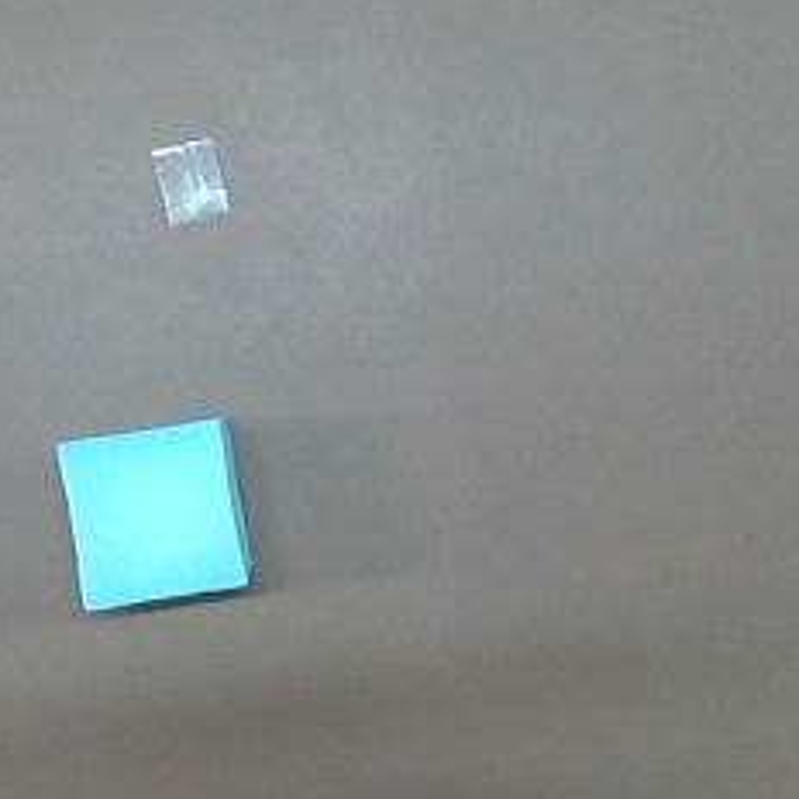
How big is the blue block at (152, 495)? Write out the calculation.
Physical size ≈ 6.0 cm
Endpoints: (142, 432), (169, 599)
Size in the image = √((169 − 142)² + (599 − 432)²) = 169 px
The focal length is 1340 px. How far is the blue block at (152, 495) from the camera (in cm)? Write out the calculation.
Distance from the camera = focal length × physical size ÷ size in the image = 1340 × 6.0 ÷ 169 = 47.6 cm
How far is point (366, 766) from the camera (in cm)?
53.9
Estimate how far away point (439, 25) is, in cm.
51.1
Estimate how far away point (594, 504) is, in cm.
52.6
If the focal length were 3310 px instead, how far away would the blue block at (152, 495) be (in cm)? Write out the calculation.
Distance from the camera = focal length × physical size ÷ size in the image = 3310 × 6.0 ÷ 169 = 117.5 cm
